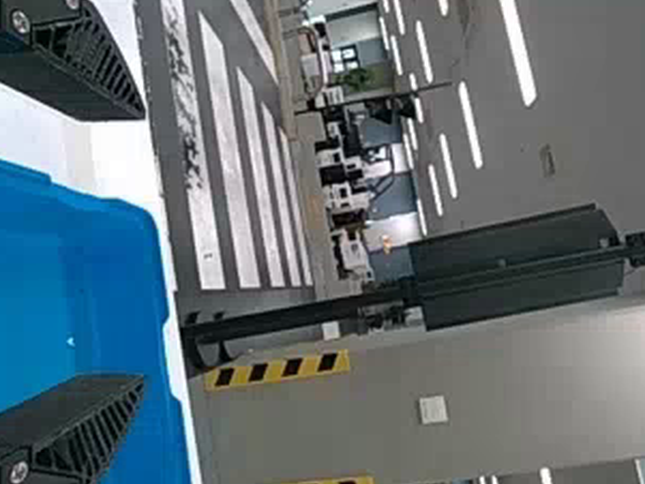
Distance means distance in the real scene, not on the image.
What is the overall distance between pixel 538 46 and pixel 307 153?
3.77 meters

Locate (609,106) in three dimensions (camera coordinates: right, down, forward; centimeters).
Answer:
(190.2, -90.3, 310.0)

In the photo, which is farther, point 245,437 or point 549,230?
point 245,437

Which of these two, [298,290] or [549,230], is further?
[298,290]

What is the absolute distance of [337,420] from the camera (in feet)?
7.84

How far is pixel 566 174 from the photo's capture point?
396.7 centimetres

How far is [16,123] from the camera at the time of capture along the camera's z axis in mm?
428

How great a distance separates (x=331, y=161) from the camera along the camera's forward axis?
727.3cm

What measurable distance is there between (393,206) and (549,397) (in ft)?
16.68

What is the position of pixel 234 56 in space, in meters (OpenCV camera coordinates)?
(-0.878, -1.854, 4.630)

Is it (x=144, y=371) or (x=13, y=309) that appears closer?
(x=13, y=309)

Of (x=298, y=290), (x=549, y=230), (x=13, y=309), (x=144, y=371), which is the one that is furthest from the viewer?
(x=298, y=290)

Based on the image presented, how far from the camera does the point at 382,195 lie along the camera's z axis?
7.19 metres

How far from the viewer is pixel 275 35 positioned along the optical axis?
685.3cm

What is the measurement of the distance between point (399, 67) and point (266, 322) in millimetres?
5865

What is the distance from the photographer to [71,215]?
1.341ft

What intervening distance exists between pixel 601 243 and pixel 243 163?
10.166 ft

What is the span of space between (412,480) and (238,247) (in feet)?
6.69

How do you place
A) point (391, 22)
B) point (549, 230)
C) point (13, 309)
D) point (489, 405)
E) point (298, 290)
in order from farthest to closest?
point (391, 22) → point (298, 290) → point (489, 405) → point (549, 230) → point (13, 309)

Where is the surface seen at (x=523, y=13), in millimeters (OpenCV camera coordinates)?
(1774, -2013, 4114)

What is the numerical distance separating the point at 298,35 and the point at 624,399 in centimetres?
629.7

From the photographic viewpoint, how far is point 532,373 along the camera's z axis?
7.485 feet

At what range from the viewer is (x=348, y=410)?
7.838ft
